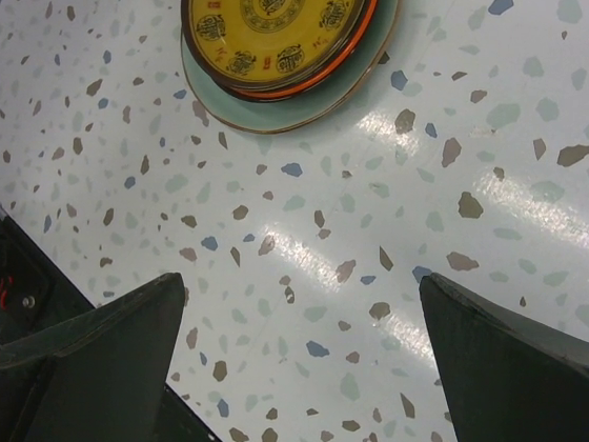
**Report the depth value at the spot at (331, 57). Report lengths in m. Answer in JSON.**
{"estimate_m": 0.283}

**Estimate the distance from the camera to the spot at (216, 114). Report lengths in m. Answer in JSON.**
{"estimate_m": 0.355}

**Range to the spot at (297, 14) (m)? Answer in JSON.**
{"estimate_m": 0.304}

